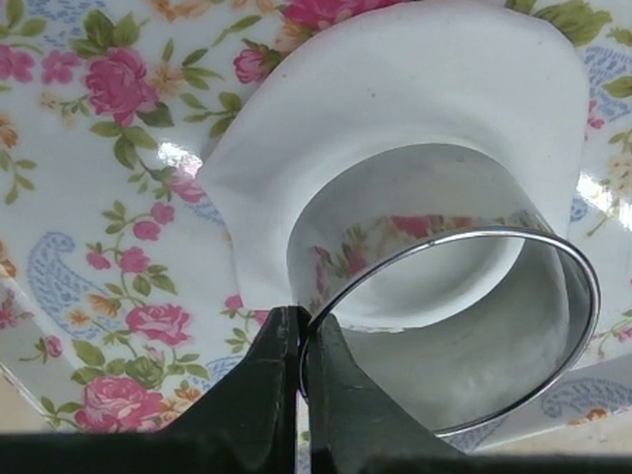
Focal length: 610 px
Range to the spot at column 476, row 107? Use mm. 147
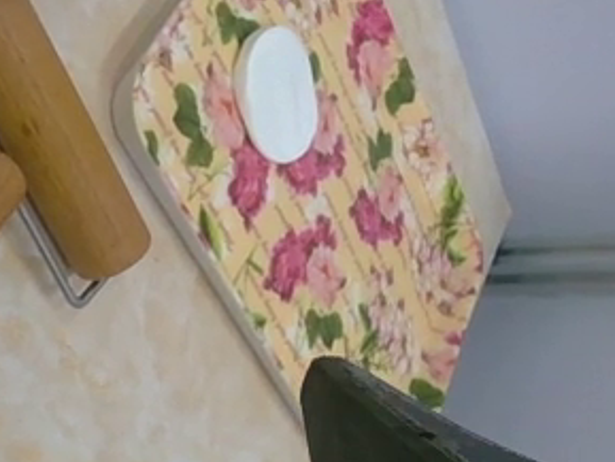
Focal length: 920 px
Range to the spot at column 211, row 162? Use mm. 396
